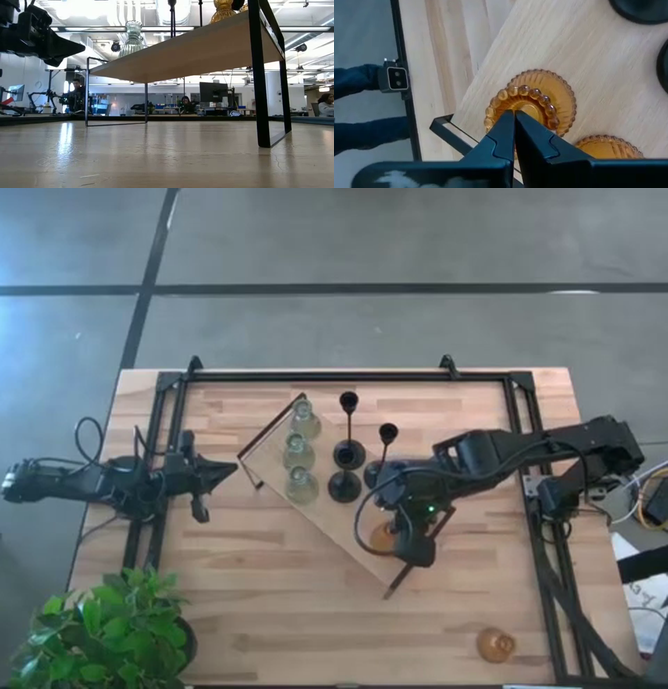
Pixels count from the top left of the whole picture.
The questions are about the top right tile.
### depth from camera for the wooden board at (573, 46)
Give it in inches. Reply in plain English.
Looks like 6.9 inches.

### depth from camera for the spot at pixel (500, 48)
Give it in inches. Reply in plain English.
Looks like 7.7 inches.

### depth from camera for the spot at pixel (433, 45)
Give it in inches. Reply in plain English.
Looks like 15.0 inches.

